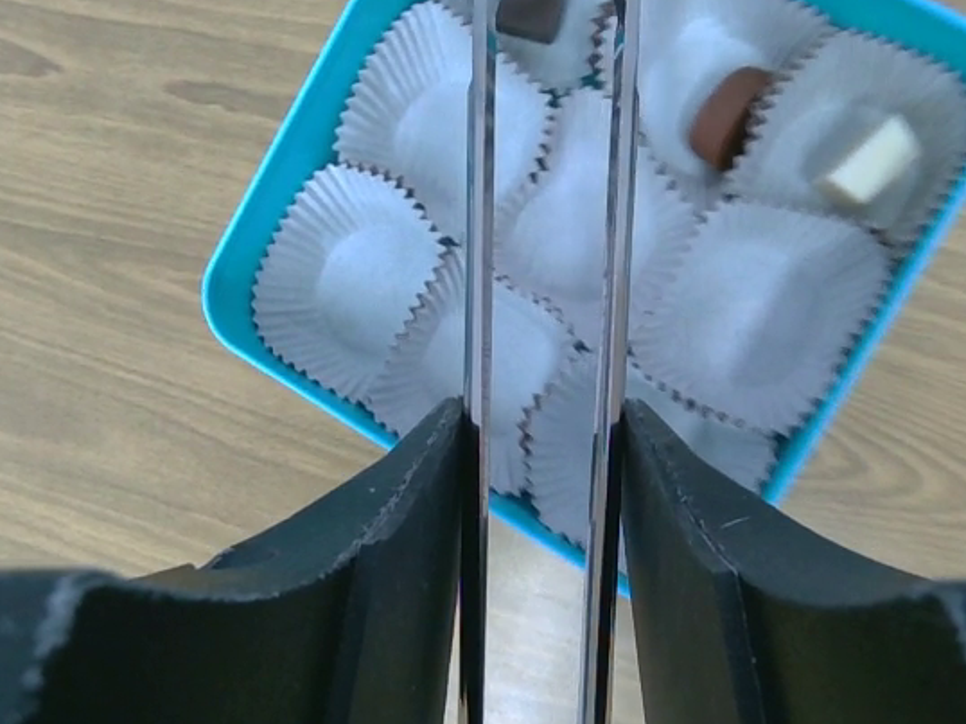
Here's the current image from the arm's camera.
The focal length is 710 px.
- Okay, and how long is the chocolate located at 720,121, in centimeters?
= 3.4
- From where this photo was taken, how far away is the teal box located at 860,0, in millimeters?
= 218
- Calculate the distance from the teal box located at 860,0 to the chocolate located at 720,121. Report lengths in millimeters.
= 54
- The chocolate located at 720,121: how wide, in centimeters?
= 1.5
